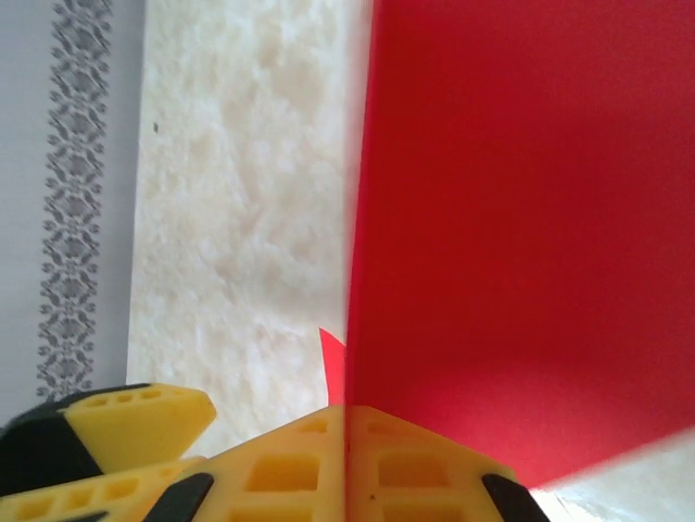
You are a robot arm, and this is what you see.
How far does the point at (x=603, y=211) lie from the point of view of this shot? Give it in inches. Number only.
6.7
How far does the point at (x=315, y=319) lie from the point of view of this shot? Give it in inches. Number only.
11.8
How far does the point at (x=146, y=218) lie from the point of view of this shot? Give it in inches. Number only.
22.1
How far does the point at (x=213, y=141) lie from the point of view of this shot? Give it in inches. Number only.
16.7
